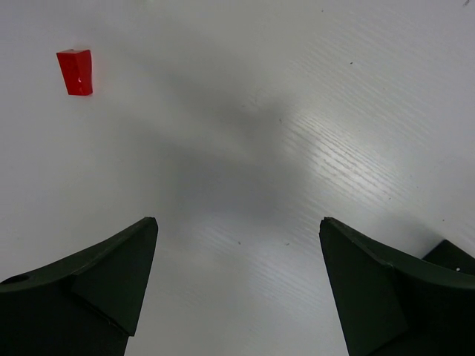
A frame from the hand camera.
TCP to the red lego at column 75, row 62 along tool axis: 13.0 centimeters
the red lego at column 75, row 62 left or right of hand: left
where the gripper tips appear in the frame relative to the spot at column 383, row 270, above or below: above
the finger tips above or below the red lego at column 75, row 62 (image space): below
